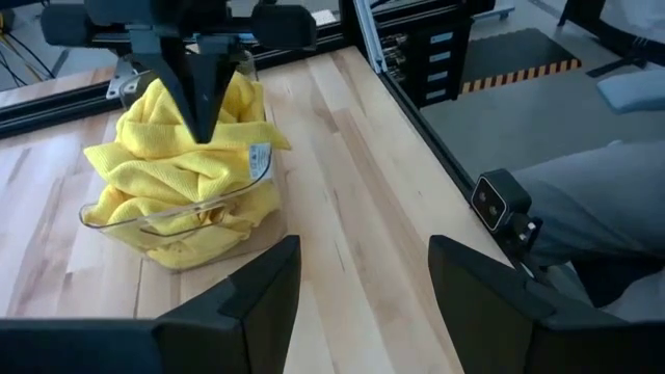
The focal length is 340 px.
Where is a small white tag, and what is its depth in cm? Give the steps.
Position in the image: (260, 150)
Opposite edges: (259, 143), (261, 178)
Size in the image = √((261 - 259)² + (178 - 143)²) = 35 px
Actual size ≈ 3.1 cm
Depth = focal length × actual size / size in the image = 340 × 3.1 / 35 = 30.1 cm
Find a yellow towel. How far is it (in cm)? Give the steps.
Position in the image: (164, 172)
Opposite edges: (121, 239), (262, 97)
Size in the image = √((262 - 121)² + (239 - 97)²) = 200 px
Actual size ≈ 18.8 cm
Depth = focal length × actual size / size in the image = 340 × 18.8 / 200 = 32.0 cm
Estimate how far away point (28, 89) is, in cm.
63.3
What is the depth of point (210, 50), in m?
0.23
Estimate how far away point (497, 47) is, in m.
2.10
